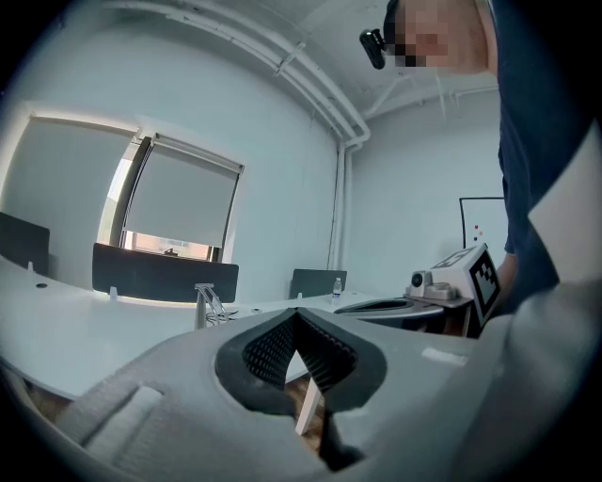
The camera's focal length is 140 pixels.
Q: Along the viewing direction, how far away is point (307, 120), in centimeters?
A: 138.3
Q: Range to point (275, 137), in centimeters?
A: 110.3
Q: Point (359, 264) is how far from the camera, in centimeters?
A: 155.1
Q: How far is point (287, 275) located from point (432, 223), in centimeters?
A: 149.8
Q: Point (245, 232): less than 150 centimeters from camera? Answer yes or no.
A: yes
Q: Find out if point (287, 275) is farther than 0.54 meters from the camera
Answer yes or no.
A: yes
